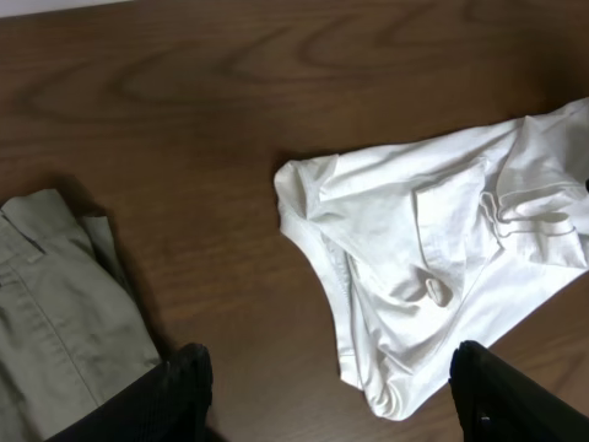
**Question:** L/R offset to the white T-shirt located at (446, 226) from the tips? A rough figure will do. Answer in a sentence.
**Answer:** In the left-right direction, the white T-shirt located at (446, 226) is displaced from the claw by 12 centimetres right.

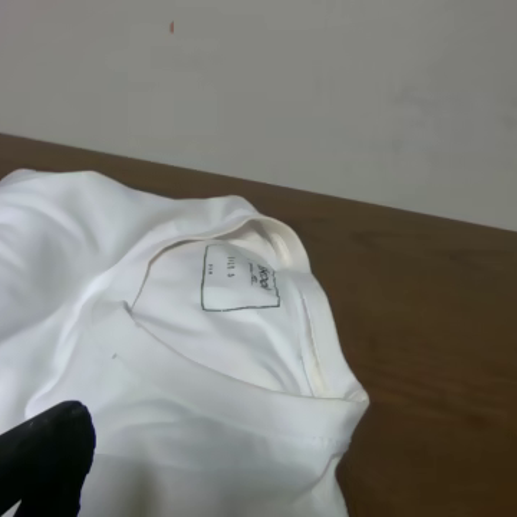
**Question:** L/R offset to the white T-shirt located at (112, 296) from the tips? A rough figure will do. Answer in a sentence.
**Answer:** In the left-right direction, the white T-shirt located at (112, 296) is displaced from the claw by 10 centimetres left.

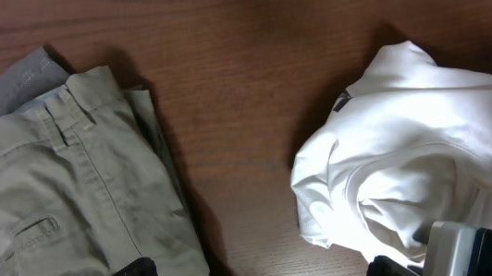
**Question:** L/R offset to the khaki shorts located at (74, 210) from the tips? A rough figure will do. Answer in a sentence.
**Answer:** In the left-right direction, the khaki shorts located at (74, 210) is displaced from the claw by 17 centimetres left.

